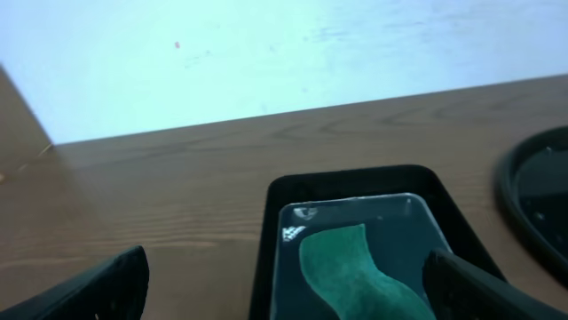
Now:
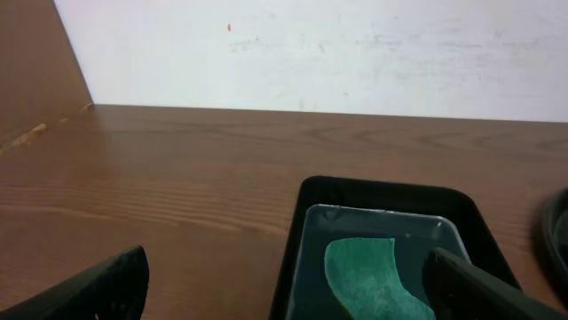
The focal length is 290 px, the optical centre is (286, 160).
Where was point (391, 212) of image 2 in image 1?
[362, 197]
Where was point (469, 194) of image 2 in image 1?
[432, 166]
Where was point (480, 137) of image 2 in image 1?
[438, 109]
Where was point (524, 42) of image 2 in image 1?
[460, 13]
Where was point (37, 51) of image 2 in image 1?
out of view
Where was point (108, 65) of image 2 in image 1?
[61, 103]
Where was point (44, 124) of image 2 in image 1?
[2, 175]
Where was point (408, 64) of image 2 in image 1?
[358, 51]
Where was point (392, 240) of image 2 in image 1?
[362, 225]
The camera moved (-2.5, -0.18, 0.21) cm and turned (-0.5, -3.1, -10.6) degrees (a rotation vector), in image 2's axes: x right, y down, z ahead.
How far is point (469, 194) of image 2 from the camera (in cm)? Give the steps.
Match in image 1: (432, 166)
Lens distortion: small
With the camera's turn undone = (432, 166) rotated by (0.5, 3.1, 10.6) degrees = (449, 193)
Disparity in x = 449 − 469 = -20 px
Pixels from centre = 449 − 286 = 163 px
Depth = (focal length × move right − pixels from centre × move ahead) / disparity = (290 × (-2.5) − 163 × 0.21) / (-20) = (-725 − 34.23) / (-20) = -759.23 / (-20) = 38.0 cm
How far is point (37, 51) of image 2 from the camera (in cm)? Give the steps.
Match in image 1: out of view, so can't triangulate
Depth ≈ 54.2 cm
